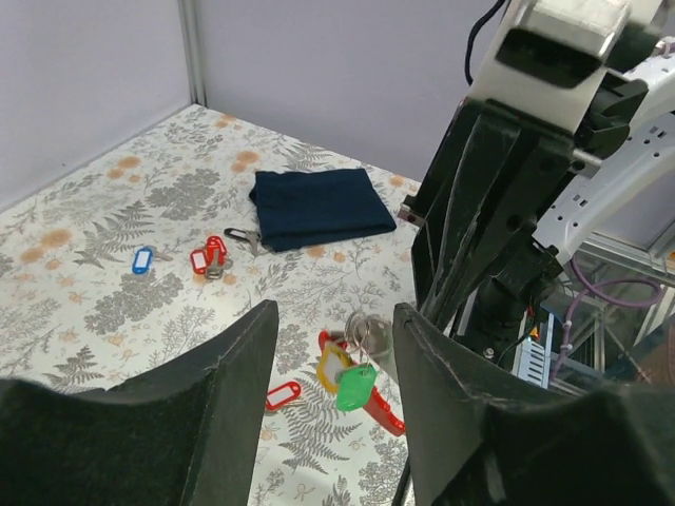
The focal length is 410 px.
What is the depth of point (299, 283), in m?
0.612
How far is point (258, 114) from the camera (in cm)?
95.1
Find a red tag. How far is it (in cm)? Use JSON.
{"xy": [289, 390], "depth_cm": 49.0}
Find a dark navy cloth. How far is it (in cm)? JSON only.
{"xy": [331, 206], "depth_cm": 70.9}
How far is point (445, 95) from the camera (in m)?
0.762
